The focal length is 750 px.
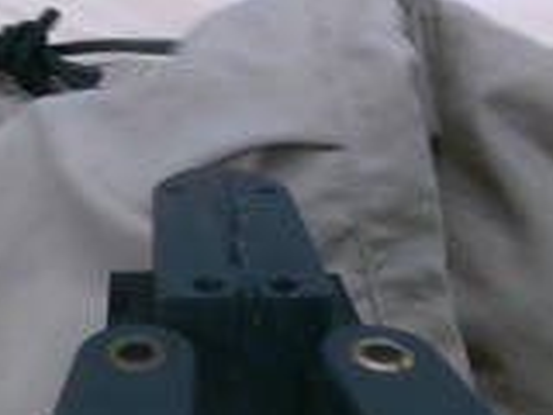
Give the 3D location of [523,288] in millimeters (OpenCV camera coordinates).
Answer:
(57, 19, 188)

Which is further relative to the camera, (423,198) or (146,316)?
(423,198)

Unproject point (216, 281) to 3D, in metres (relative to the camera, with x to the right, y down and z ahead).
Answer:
(-0.007, 0.008, 0.082)

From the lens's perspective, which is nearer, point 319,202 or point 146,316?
point 146,316

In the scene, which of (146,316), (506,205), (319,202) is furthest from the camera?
(506,205)

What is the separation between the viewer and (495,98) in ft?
0.640

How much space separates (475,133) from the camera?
194 millimetres

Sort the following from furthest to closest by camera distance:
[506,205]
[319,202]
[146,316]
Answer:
[506,205]
[319,202]
[146,316]

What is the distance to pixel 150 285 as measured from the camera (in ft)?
0.292

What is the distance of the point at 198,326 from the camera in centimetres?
7.9

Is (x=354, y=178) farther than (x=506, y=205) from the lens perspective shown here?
No

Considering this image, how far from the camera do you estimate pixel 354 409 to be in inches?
2.62

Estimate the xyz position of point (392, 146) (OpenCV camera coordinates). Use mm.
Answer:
(23, -12, 160)

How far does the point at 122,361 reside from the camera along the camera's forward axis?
6.9cm

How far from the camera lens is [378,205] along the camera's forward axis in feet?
0.502

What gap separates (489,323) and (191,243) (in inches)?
4.67

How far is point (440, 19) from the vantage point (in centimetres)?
20.0

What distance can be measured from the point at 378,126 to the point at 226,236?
0.261 ft

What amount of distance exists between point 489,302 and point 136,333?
13.2 cm

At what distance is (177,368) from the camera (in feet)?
0.224

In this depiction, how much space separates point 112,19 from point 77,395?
0.268 meters
